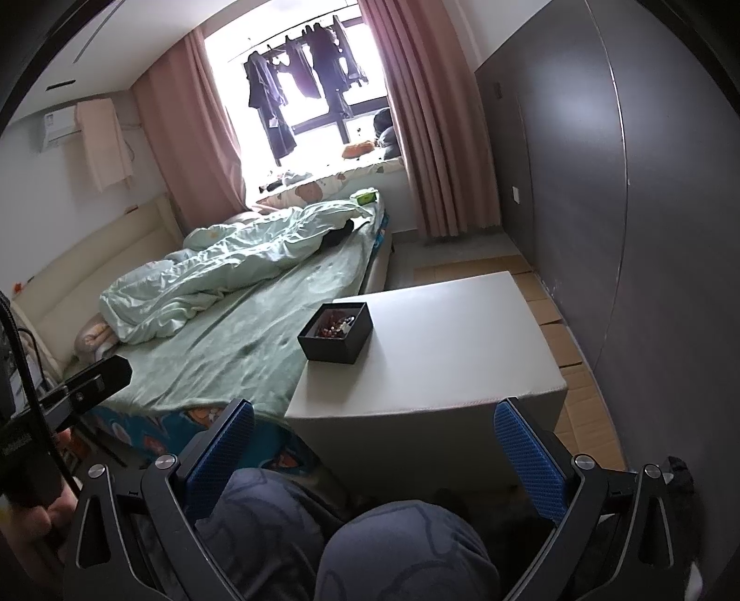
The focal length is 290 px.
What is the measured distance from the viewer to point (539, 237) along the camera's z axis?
3.965 ft

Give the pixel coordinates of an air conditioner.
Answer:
[60,127]

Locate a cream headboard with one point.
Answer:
[90, 259]

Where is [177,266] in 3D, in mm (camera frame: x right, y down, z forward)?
(-1056, -204, 1310)

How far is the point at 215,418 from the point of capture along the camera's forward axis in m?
0.483

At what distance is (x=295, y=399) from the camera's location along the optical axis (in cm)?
46.4

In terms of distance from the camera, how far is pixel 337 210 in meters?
1.161

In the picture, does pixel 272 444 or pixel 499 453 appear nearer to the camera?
pixel 499 453

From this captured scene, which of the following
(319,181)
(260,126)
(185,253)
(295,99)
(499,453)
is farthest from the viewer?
(260,126)

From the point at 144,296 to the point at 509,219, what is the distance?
220.9 centimetres

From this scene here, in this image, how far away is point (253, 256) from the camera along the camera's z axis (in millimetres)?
1019

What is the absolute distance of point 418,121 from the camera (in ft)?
5.053

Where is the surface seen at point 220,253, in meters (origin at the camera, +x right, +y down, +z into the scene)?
(-0.782, -0.255, 1.348)

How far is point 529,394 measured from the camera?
0.336 meters

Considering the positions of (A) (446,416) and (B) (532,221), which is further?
(B) (532,221)

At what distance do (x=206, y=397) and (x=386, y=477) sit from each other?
42.4cm

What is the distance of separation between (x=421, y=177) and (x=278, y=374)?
5.375ft

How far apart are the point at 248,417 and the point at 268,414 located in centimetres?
40.4

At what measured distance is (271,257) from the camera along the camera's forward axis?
102.2 cm
